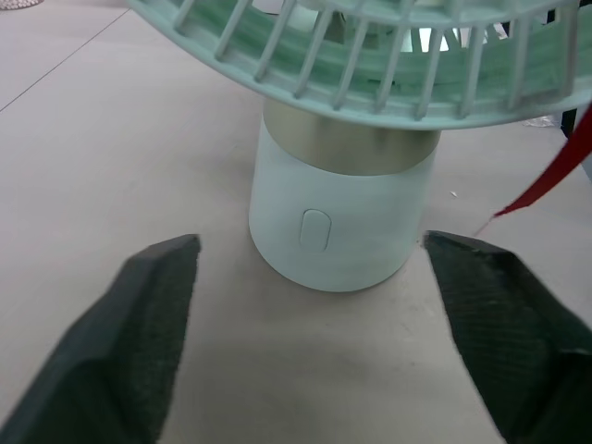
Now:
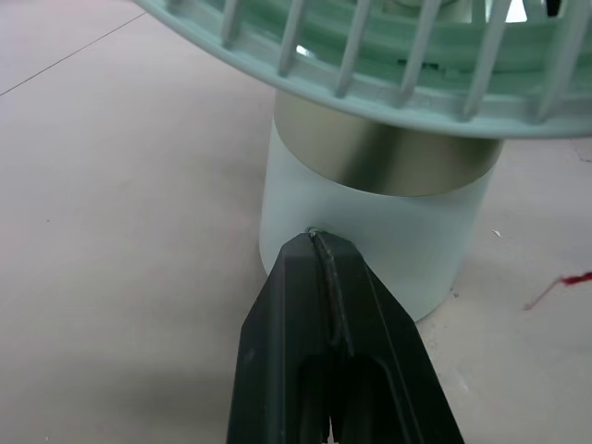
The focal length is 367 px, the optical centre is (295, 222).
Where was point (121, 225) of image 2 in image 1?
[143, 217]
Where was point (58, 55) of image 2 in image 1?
[48, 68]
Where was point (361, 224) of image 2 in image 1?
[340, 196]
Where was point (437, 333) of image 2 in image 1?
[408, 276]
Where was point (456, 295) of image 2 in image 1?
[420, 245]
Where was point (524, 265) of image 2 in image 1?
[474, 217]
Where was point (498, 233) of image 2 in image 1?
[454, 194]
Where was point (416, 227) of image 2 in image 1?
[381, 194]
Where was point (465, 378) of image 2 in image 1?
[430, 306]
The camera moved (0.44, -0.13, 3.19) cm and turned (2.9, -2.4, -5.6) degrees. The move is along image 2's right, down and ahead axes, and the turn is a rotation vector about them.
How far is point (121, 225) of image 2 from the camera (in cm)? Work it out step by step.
In image 1: (143, 217)
Lens distortion: small
With the camera's turn undone = (143, 217) rotated by (-2.9, 2.4, 5.6) degrees = (161, 222)
Parallax in x = 161 - 121 = 40 px
Pixels from centre = 161 - 295 = -134 px
Depth = (focal length × move right - pixels from centre × move ahead) / parallax = (367 × 0.44 - (-134) × 3.19) / 40 = (161.48 - (-427.46)) / 40 = 588.94 / 40 = 14.7 cm
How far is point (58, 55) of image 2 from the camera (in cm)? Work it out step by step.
In image 1: (48, 68)
Lens distortion: small
With the camera's turn undone = (48, 68) rotated by (-2.9, 2.4, 5.6) degrees = (89, 72)
Parallax in x = 89 - 58 = 31 px
Pixels from centre = 89 - 295 = -206 px
Depth = (focal length × move right - pixels from centre × move ahead) / parallax = (367 × 0.44 - (-206) × 3.19) / 31 = (161.48 - (-657.14)) / 31 = 818.62 / 31 = 26.4 cm
